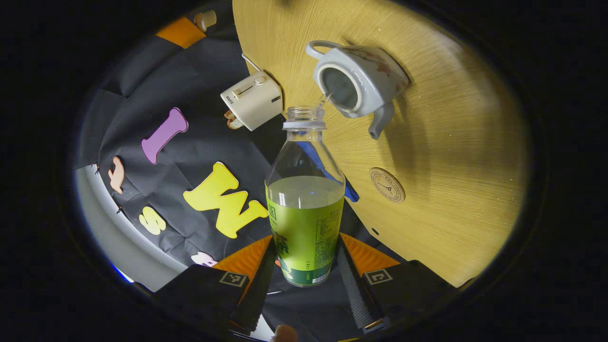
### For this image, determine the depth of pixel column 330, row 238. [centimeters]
about 10.7 cm

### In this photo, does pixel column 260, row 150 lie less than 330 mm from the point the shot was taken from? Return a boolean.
false

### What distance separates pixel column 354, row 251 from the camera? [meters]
about 0.101 m

